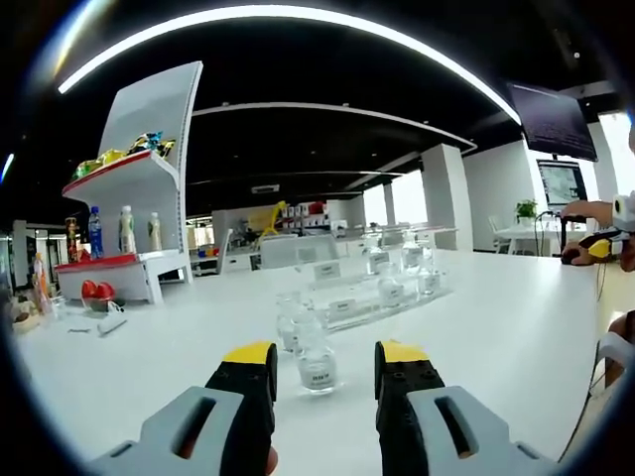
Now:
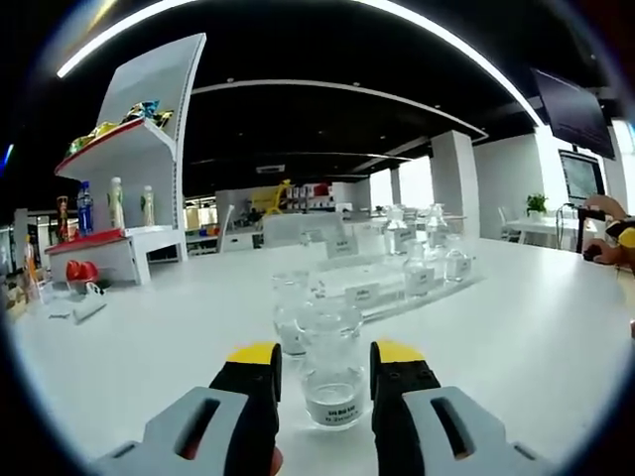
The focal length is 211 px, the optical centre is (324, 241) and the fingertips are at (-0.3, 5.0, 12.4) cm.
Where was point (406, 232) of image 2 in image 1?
[380, 256]
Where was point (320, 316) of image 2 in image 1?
[311, 324]
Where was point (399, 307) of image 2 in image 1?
[374, 317]
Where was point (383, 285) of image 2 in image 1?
[361, 299]
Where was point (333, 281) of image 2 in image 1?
[320, 298]
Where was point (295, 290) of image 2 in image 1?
[290, 305]
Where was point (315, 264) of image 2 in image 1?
[305, 285]
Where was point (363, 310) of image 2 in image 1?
[345, 319]
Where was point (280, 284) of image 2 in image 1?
[280, 300]
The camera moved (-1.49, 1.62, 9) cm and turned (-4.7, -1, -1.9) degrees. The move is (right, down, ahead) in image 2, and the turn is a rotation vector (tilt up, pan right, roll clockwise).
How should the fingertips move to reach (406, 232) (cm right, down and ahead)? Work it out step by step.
Match in image 1: (380, 256)
Lens distortion: too large to triangulate
Depth by eye ~ 34.2 cm
Right of the camera ~ 14.1 cm
Down from the camera ~ -1.6 cm
From the fingertips = (right, down, depth) - fingertips = (14.1, -1.6, 34.2) - (-0.3, 5.0, 12.4) = (14.4, -6.6, 21.8) cm
If I closed now, would that point be between the fingertips? no
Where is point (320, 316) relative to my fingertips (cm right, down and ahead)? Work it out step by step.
Match in image 1: (311, 324)
Lens distortion: too large to triangulate
Depth by eye ~ 11.2 cm
Right of the camera ~ -0.2 cm
Down from the camera ~ 4.2 cm
From the fingertips = (right, down, depth) - fingertips = (-0.2, 4.2, 11.2) - (-0.3, 5.0, 12.4) = (0.1, -0.8, -1.2) cm
If I closed now, would that point be between the fingertips? yes
